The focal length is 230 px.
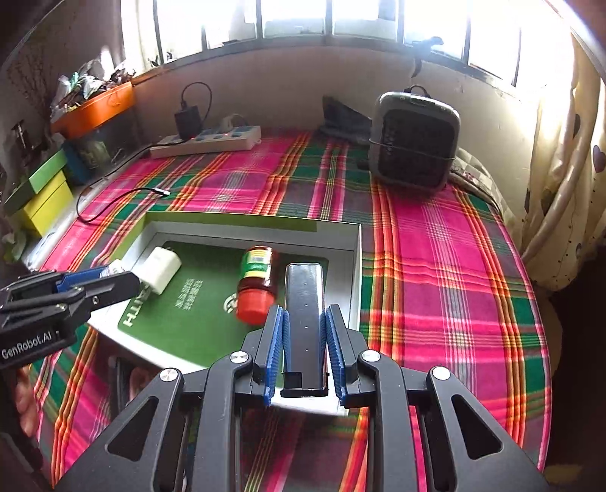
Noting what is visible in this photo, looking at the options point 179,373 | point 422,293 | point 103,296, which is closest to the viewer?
point 179,373

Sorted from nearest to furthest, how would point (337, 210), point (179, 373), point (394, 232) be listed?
point (179, 373) → point (394, 232) → point (337, 210)

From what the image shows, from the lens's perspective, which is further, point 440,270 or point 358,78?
point 358,78

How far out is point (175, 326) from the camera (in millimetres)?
172

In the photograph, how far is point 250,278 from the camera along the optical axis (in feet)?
0.55

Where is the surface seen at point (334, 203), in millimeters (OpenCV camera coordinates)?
(39, -62, 278)

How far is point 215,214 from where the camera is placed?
213 mm

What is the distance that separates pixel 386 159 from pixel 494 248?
18.6cm

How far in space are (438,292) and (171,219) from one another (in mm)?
286

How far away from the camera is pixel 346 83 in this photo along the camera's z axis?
0.36 meters

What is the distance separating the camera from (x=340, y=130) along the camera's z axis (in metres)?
0.41

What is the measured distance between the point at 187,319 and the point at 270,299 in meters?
0.08

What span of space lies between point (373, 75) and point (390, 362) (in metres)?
0.47

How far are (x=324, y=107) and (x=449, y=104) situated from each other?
261 millimetres

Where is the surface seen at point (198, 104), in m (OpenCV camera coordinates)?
(-0.244, -0.353, 0.430)

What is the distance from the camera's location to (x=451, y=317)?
0.564 feet

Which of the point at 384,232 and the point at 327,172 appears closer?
the point at 384,232

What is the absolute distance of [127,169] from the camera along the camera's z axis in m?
0.41

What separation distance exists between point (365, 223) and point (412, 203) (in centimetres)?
8.8

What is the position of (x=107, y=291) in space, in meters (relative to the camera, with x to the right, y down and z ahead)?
(-0.116, 0.023, 0.102)

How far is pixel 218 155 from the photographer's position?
1.271ft

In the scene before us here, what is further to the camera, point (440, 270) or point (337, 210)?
point (337, 210)

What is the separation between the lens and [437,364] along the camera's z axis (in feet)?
0.48
